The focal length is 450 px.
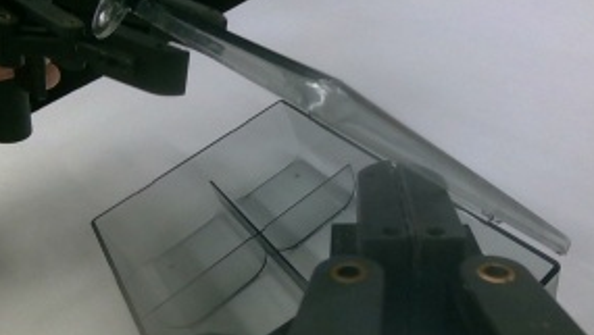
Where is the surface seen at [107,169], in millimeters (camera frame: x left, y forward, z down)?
(145, 371, 2)

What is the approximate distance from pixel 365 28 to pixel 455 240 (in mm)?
361

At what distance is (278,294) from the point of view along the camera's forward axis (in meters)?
0.222

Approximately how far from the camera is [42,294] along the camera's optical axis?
0.942 feet

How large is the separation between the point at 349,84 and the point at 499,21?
0.129m

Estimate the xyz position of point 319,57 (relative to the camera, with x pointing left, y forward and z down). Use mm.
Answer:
(-21, 395, -96)

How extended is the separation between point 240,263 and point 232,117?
154 mm

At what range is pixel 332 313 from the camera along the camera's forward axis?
6.0 cm

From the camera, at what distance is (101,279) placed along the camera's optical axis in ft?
0.917

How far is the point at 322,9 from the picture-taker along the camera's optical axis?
469mm

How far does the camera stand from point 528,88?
272 mm

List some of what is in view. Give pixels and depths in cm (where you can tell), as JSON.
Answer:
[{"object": "box", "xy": [215, 234], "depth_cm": 26.9}, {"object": "lid", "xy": [382, 130]}]

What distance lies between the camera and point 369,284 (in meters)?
0.066

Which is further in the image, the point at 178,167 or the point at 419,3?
the point at 419,3

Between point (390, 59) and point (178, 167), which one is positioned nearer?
point (178, 167)

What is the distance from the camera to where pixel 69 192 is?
0.364 meters

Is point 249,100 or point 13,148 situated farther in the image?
point 13,148

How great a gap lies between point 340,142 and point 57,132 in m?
0.333
